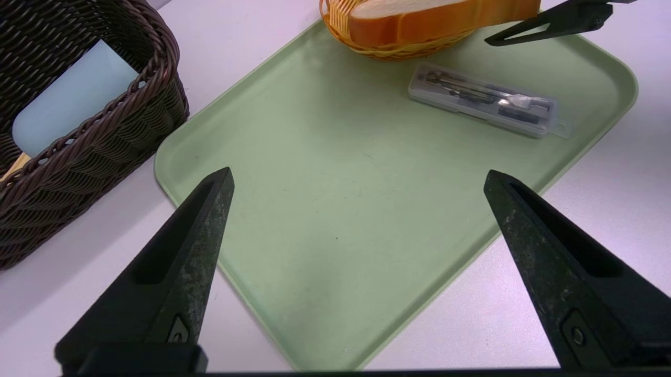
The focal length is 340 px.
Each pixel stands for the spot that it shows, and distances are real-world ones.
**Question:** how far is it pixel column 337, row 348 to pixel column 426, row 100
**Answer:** ~22.6 cm

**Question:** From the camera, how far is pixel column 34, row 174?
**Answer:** ~22.4 cm

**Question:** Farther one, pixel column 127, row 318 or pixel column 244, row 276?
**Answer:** pixel column 244, row 276

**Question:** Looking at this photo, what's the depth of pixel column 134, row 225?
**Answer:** ~31.6 cm

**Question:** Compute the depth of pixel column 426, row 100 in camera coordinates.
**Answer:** ~31.0 cm

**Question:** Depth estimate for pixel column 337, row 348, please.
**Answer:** ~26.1 cm

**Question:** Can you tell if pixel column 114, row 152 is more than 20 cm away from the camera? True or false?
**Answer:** true

